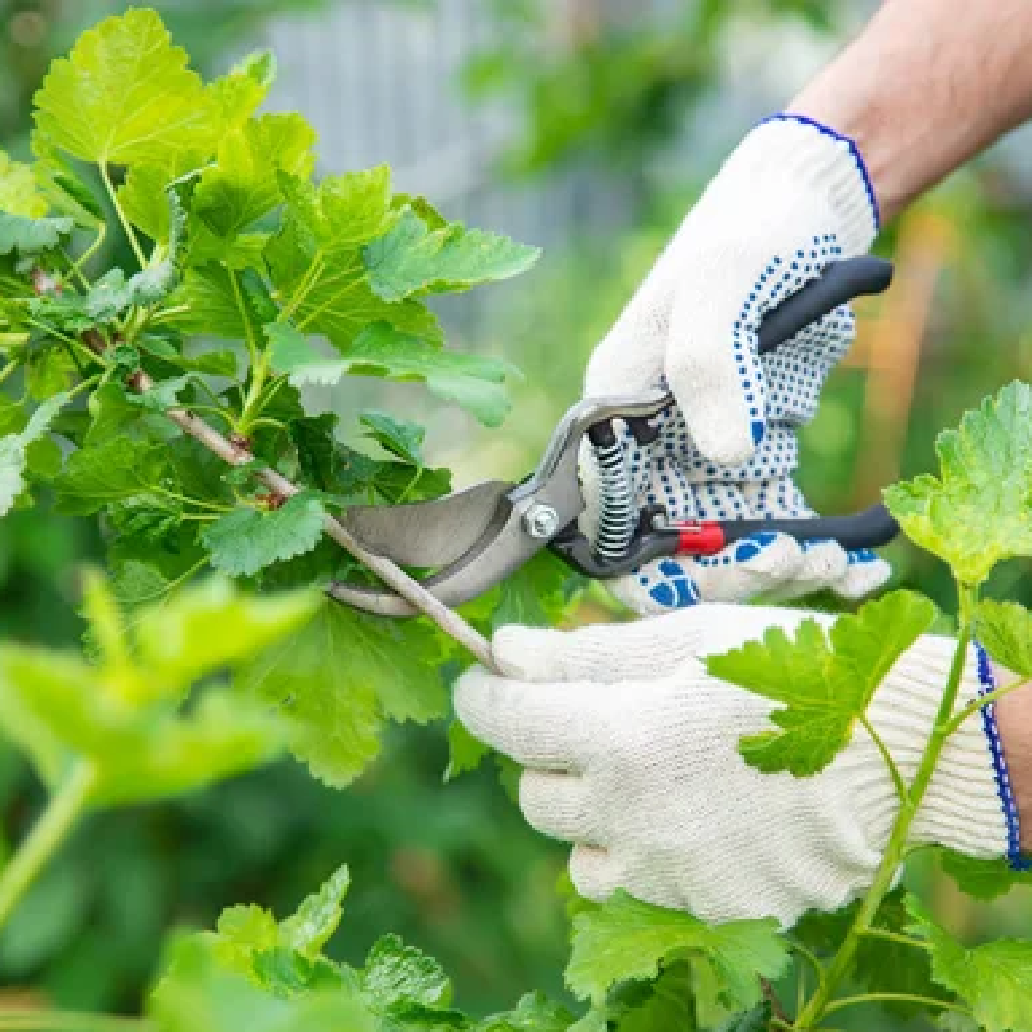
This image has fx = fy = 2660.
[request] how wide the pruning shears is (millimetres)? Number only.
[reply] 53
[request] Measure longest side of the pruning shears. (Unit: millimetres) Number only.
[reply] 206
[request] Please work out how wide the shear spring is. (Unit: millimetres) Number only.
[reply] 10
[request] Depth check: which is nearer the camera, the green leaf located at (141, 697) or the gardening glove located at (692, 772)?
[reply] green leaf
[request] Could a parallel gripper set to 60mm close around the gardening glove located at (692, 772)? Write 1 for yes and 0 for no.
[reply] 0
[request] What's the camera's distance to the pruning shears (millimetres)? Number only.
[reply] 873
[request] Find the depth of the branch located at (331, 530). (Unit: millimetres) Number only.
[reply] 815
